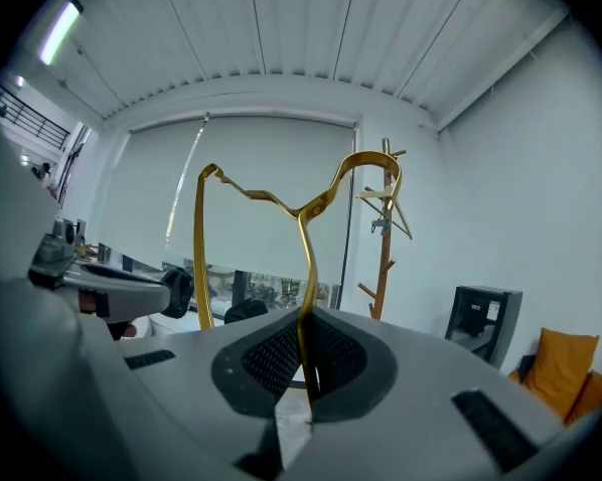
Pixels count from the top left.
The estimated depth of the point at (x=346, y=296) from the camera is 1.16 meters.
The point at (x=256, y=157) and the point at (x=428, y=282) are 1.97 meters apart.
The vector from the point at (x=304, y=268) to the point at (x=426, y=184) has a length of 1.39 meters.
Measured from the camera, the point at (x=256, y=157) is 1.34 meters away.
The camera sees the point at (x=217, y=202) at a depth of 1.31 meters.
Looking at the point at (x=239, y=125) and the point at (x=428, y=282), the one further back is the point at (x=239, y=125).
Along the camera's viewing axis, the point at (x=304, y=268) is 1.28 meters out.
